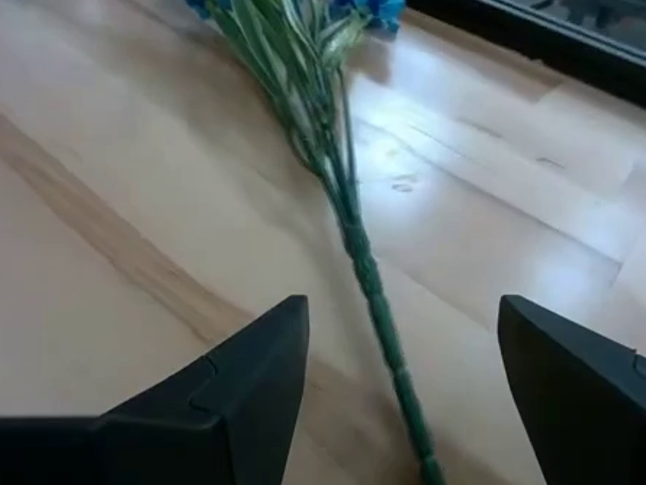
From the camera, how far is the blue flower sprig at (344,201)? 0.161m
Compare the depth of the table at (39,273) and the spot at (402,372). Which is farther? the table at (39,273)
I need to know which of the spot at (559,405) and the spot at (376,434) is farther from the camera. the spot at (376,434)
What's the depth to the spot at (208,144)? 0.186m
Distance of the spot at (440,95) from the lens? 0.229m
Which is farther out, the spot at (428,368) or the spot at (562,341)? the spot at (428,368)
